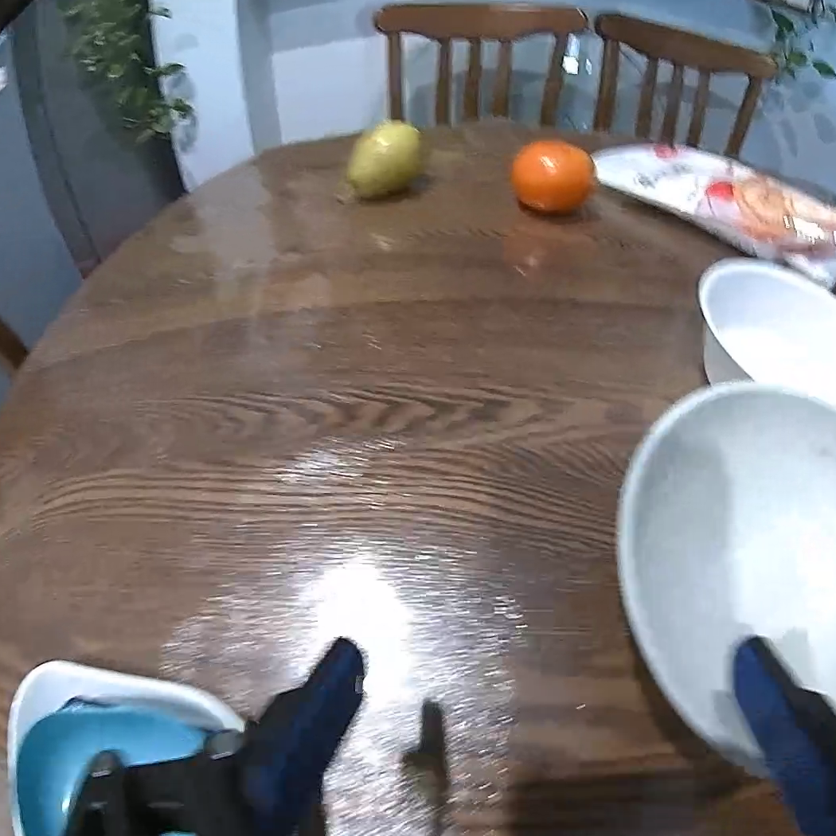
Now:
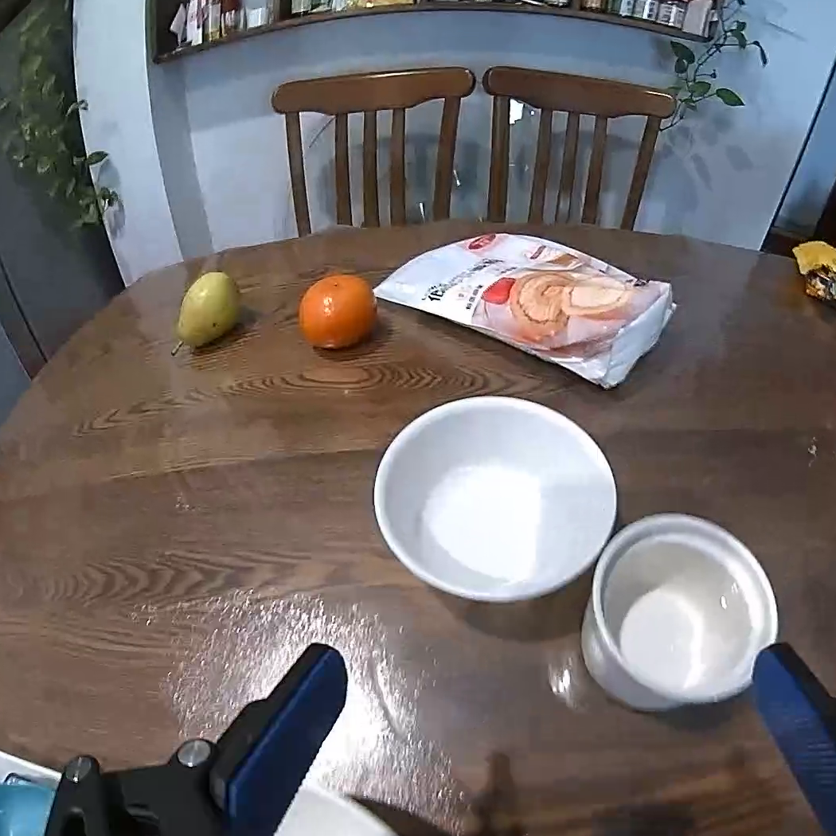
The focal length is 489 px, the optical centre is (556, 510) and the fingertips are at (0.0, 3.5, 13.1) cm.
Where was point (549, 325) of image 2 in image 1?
[778, 225]
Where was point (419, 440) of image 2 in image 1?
[714, 287]
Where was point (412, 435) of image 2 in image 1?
[714, 284]
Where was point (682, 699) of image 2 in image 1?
out of view
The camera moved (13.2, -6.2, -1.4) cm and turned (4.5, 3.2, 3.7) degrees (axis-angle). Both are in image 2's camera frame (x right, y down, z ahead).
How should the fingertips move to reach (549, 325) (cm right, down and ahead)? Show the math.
Match in image 1: (778, 225)
Lens distortion: too large to triangulate
Depth by eye: about 31.2 cm
Right of the camera: about -0.5 cm
Down from the camera: about -12.4 cm
Offset = (right, down, depth) - fingertips = (-0.5, -12.4, 31.2) - (0.0, 3.5, 13.1) = (-0.5, -15.9, 18.1) cm
If I closed now, would that point be between the fingertips? no
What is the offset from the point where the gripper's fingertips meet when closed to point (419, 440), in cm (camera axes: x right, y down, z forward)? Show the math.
Match in image 1: (714, 287)
Lens distortion: too large to triangulate
Depth by eye: about 24.3 cm
Right of the camera: about -7.1 cm
Down from the camera: about -3.6 cm
Offset = (right, down, depth) - fingertips = (-7.1, -3.6, 24.3) - (0.0, 3.5, 13.1) = (-7.1, -7.1, 11.2) cm
If I closed now, would that point be between the fingertips? no
